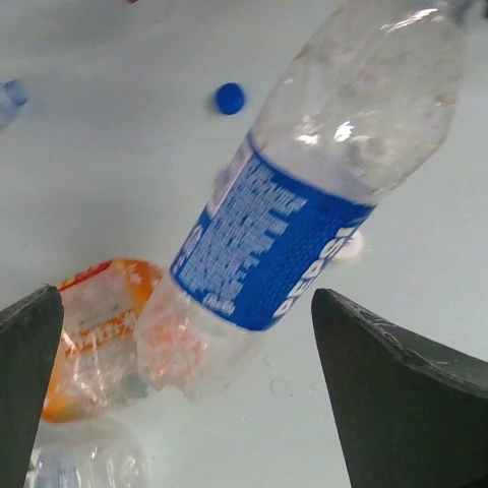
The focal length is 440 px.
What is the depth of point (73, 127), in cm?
50.8
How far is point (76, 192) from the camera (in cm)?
48.0
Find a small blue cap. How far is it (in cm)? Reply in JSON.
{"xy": [230, 92], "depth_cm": 43.4}
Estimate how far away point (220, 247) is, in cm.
18.5
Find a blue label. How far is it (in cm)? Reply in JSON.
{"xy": [271, 229], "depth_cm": 17.1}
